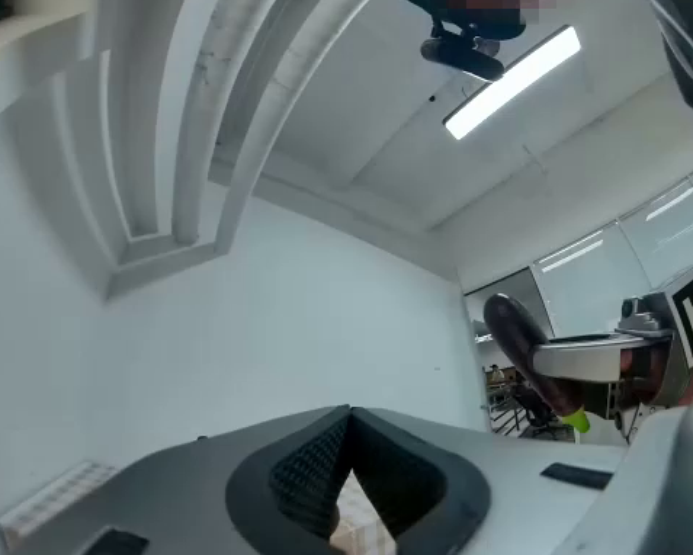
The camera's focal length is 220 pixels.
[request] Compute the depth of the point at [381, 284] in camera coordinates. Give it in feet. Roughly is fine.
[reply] About 7 feet.
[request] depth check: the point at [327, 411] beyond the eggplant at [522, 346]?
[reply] No.
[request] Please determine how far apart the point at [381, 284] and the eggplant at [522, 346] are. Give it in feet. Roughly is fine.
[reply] About 6 feet.
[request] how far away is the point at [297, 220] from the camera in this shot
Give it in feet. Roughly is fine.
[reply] About 7 feet.
